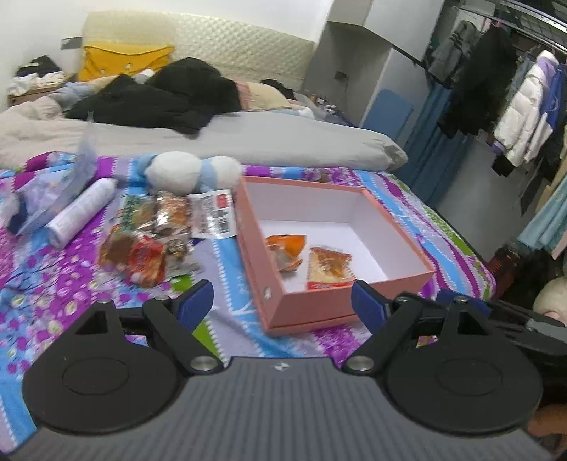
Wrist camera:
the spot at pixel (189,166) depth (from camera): 22.0in
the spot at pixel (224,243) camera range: 21.0in
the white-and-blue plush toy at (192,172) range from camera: 22.2in
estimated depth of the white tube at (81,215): 16.4in
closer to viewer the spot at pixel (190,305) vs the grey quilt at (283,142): The spot at pixel (190,305)
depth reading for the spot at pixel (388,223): 23.3in
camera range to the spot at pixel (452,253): 29.7in
